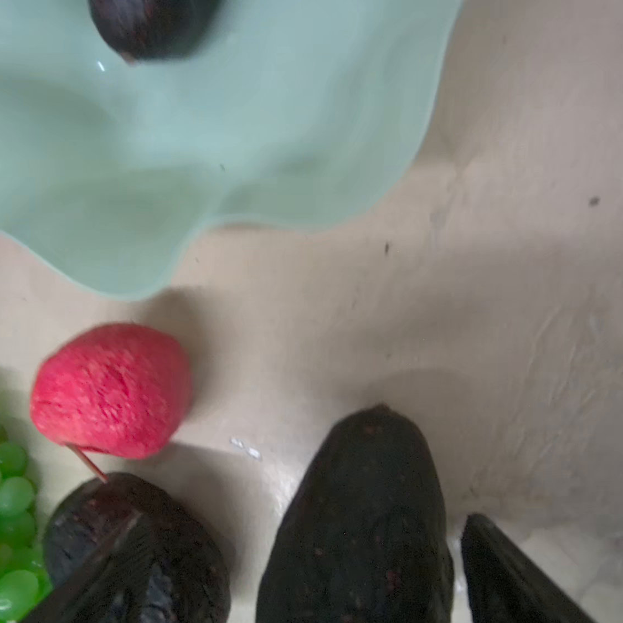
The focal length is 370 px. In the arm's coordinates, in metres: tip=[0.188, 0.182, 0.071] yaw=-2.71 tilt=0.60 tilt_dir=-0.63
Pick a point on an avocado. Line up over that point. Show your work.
Avocado: at (355, 593)
Spot straight below the gripper: (309, 530)
Gap right in the picture ≈ 0.013 m
Gap up in the picture ≈ -0.009 m
Picture right, in the arm's axes = (cos(yaw), sin(yaw)) = (cos(-2.71), sin(-2.71)) = (-0.908, -0.418)
Picture up, in the arm's axes = (-sin(yaw), cos(yaw)) = (0.418, -0.908)
Move = gap right * picture right + gap up * picture up = 0.013 * (-0.908, -0.418) + (-0.009) * (0.418, -0.908) = (-0.016, 0.003) m
Goal = tip + move = (0.188, 0.182) + (-0.016, 0.003) = (0.172, 0.185) m
Distance to move = sqrt((-0.016)^2 + 0.003^2) = 0.016 m
Lined up before moving (within 0.02 m)? 0.016 < 0.02, so yes
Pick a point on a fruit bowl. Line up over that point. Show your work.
Fruit bowl: at (97, 158)
Spot straight below the gripper: (309, 530)
Gap right in the picture ≈ -0.108 m
Gap up in the picture ≈ 0.125 m
Picture right, in the arm's axes = (cos(yaw), sin(yaw)) = (cos(-2.71), sin(-2.71)) = (-0.908, -0.418)
Picture up, in the arm's axes = (-sin(yaw), cos(yaw)) = (0.418, -0.908)
Move = gap right * picture right + gap up * picture up = -0.108 * (-0.908, -0.418) + 0.125 * (0.418, -0.908) = (0.150, -0.068) m
Goal = tip + move = (0.188, 0.182) + (0.150, -0.068) = (0.338, 0.114) m
Distance to move = sqrt(0.150^2 + (-0.068)^2) = 0.165 m
Lined up before moving (within 0.02 m)? 0.165 >= 0.02, so no
